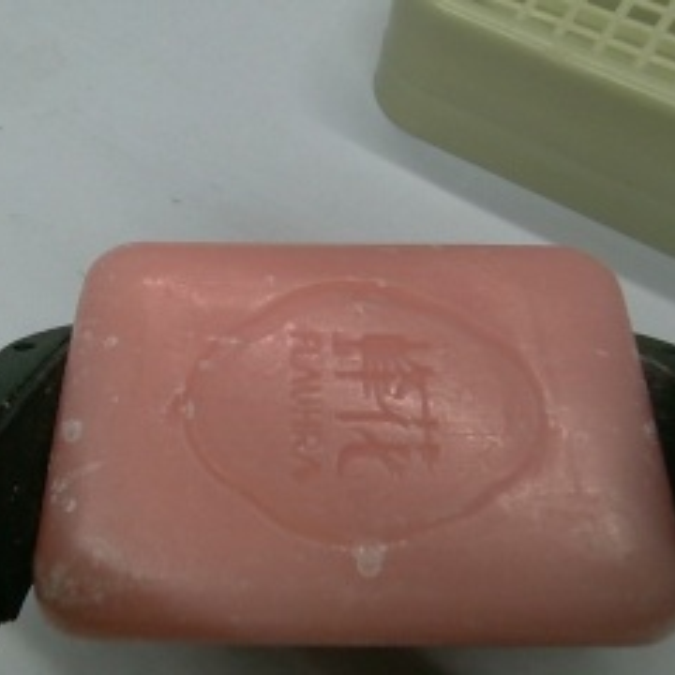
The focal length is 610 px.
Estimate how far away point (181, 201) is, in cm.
14.4
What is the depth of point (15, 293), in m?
0.134
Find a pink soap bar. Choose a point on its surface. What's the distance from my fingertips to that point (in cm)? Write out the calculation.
Where the fingertips would meet: at (334, 372), depth ≈ 11.2 cm
Pink soap bar: at (358, 465), depth ≈ 6.9 cm
Forward = object depth − fingertip depth = 6.9 − 11.2 = -4.3 cm
Right of the fingertips ≈ -0.1 cm
Down from the fingertips ≈ 0.8 cm
Total distance = √(forward² + right² + down²) = √((-4.3)² + (-0.1)² + 0.8²) = 4.4 cm
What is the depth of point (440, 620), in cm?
6.4
